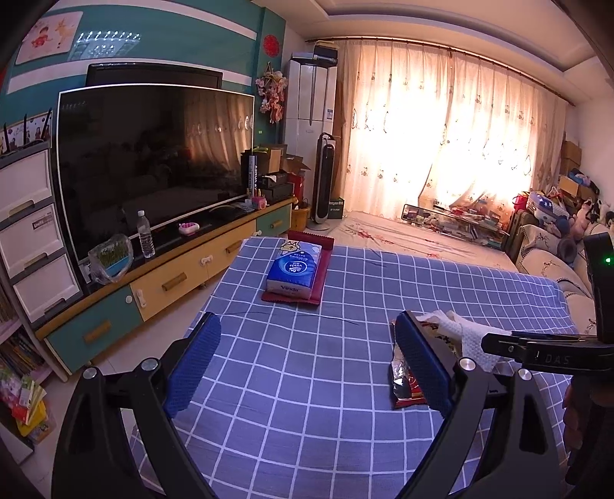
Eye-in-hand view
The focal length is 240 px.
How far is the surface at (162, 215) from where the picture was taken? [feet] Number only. 4.1
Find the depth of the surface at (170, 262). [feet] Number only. 3.4
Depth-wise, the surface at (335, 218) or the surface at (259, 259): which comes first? surface at (259, 259)
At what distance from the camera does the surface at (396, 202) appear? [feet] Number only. 8.3
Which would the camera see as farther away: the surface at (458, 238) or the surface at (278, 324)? surface at (458, 238)
